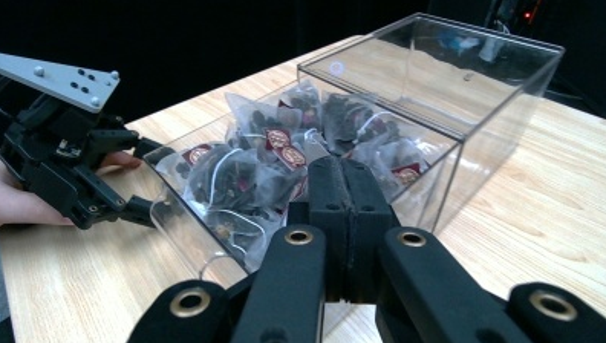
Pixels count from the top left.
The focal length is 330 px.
<question>Going by depth from the camera, is pixel (118, 244) the nearer one relative to pixel (354, 150)? Return a boolean.</question>
<answer>false</answer>
<question>I want to know how far the tea bags at (253, 167) is from the camera. [cm] No need to be exact.</question>
<answer>21 cm</answer>
<question>Find the box. Give the pixel, then the depth in cm.</question>
<answer>(444, 89), 41 cm</answer>
